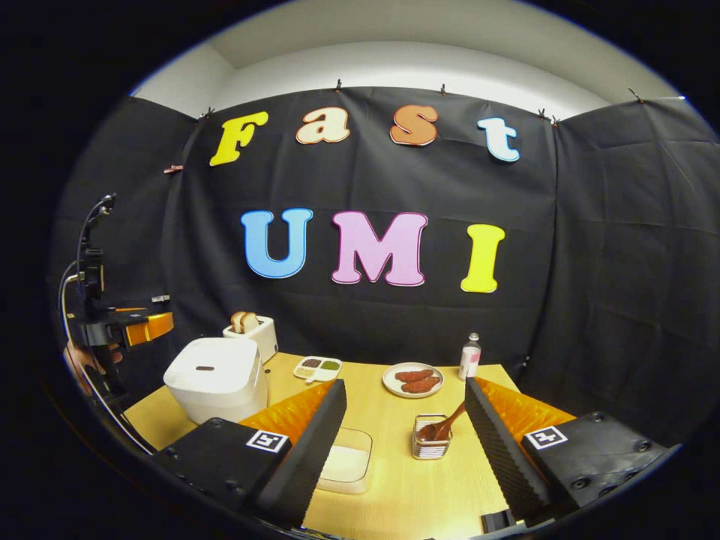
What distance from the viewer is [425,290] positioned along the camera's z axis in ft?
2.920

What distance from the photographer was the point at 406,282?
898 mm

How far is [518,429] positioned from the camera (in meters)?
0.062

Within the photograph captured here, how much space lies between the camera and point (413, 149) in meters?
0.859

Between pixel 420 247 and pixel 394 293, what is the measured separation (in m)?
0.224

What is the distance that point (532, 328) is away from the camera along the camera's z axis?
2.770 feet

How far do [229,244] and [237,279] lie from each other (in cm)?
17.4

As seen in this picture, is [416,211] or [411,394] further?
[416,211]

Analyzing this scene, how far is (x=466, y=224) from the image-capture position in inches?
33.55

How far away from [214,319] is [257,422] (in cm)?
110.3

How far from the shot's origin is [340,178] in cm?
89.5

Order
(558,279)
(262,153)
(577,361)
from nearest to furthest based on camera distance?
(577,361) → (558,279) → (262,153)

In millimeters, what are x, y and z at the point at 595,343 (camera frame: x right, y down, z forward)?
(831, 306, 511)

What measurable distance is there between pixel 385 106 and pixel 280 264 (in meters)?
0.902

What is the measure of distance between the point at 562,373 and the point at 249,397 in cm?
109.1

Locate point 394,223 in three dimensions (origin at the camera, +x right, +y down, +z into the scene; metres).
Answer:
(0.125, -0.197, 0.885)

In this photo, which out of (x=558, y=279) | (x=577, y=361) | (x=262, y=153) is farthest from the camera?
(x=262, y=153)

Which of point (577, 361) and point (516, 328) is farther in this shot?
point (516, 328)

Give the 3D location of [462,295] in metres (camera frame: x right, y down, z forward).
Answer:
(0.395, 0.112, 0.872)

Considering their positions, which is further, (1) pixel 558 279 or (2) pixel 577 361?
(1) pixel 558 279

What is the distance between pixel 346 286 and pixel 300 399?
0.814m

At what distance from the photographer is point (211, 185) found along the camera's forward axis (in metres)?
0.892

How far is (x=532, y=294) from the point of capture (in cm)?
83.4
